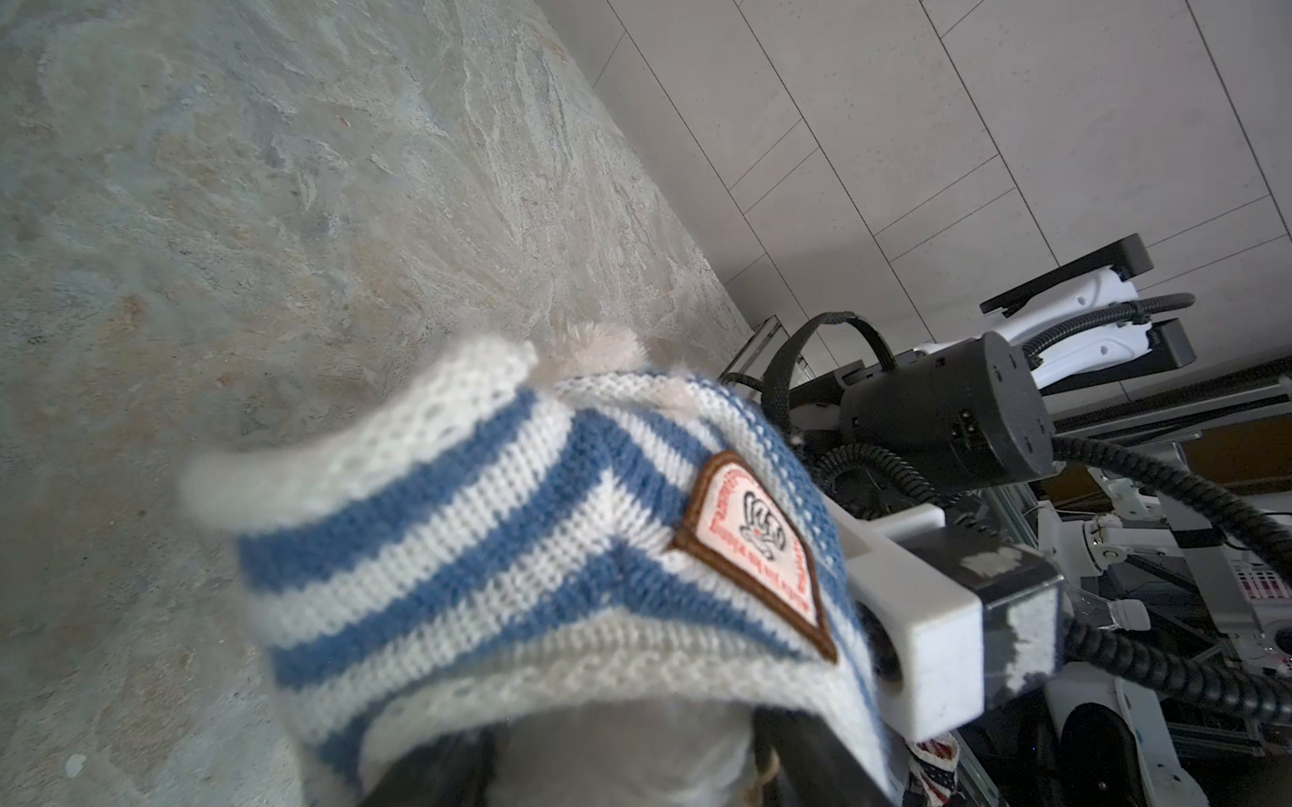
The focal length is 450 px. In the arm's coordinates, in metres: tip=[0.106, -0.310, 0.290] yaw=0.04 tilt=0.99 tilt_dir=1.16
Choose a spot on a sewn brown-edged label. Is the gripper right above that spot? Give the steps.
Sewn brown-edged label: pixel (737, 530)
Where the gripper would land: (619, 691)
Error right in the picture: about 0.002 m
Error up in the picture: about 0.026 m
Picture right, in the arm's axes = (cos(yaw), sin(yaw)) = (cos(0.04), sin(0.04)) = (0.999, 0.040)
Picture up, in the arm's axes = (-sin(yaw), cos(yaw)) = (-0.040, 0.999)
Move = error right * picture right + error up * picture up = 0.002 * (0.999, 0.040) + 0.026 * (-0.040, 0.999) = (0.001, 0.026) m
New position = tip + move = (0.106, -0.310) + (0.001, 0.026) = (0.107, -0.284) m
Length of the move = sqrt(0.001^2 + 0.026^2) = 0.026 m
Lined up (within 0.02 m)? 0.026 >= 0.02, so no
